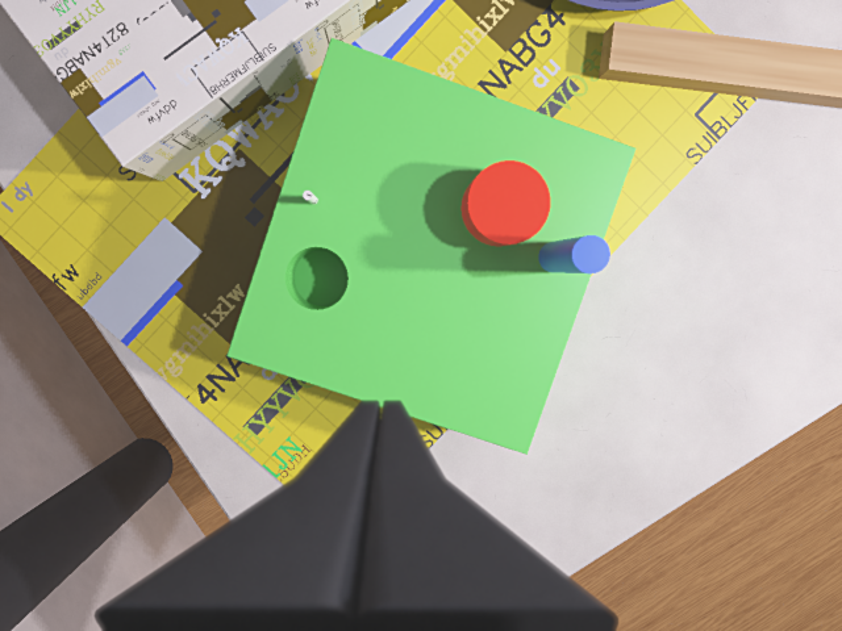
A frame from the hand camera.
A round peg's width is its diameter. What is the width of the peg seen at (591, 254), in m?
0.016

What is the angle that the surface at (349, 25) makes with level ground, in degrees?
90

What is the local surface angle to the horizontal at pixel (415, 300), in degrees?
0

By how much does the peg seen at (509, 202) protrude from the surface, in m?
0.030

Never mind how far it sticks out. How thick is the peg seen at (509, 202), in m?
0.038

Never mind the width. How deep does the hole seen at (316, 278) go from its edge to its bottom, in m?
0.032

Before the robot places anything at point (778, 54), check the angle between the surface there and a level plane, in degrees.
0

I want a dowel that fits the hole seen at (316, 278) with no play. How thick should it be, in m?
0.031

